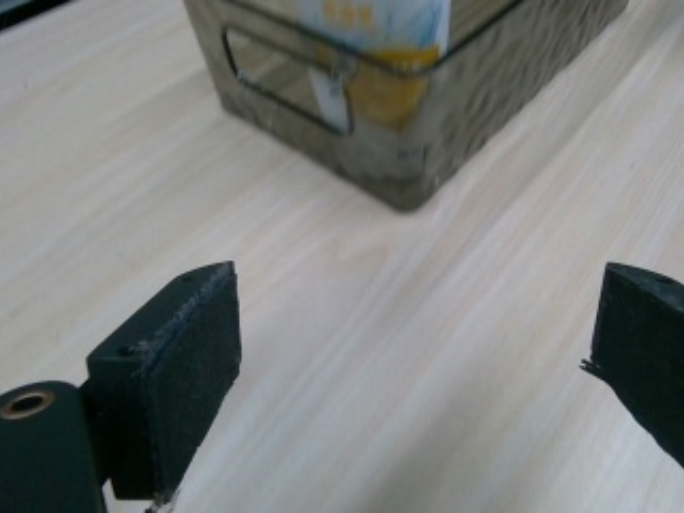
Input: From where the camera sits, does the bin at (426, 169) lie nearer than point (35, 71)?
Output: yes
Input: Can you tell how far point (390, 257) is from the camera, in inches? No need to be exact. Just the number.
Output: 8
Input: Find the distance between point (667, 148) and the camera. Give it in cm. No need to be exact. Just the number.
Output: 24
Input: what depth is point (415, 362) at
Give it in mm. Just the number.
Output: 180
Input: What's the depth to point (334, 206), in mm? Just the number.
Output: 232
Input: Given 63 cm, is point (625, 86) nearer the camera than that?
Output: yes
